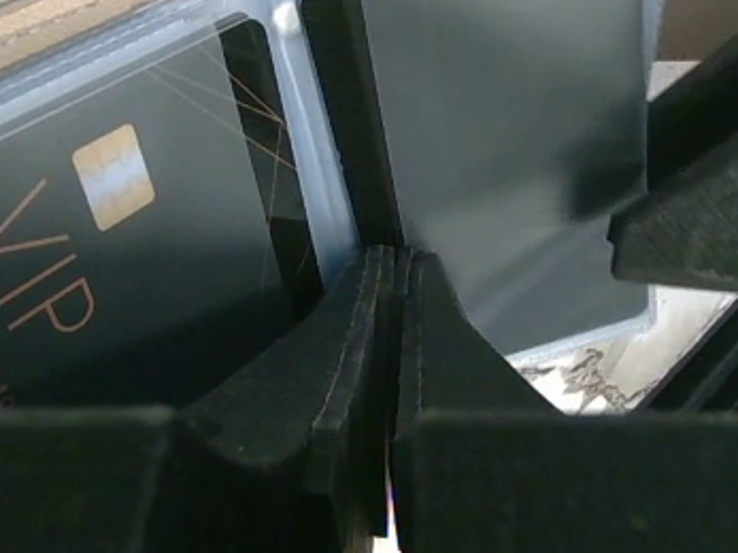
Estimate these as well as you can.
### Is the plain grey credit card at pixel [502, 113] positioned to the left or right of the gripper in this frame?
right

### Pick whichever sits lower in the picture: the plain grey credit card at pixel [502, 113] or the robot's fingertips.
the robot's fingertips

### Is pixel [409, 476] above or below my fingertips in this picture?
below

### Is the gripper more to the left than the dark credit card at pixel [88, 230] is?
no

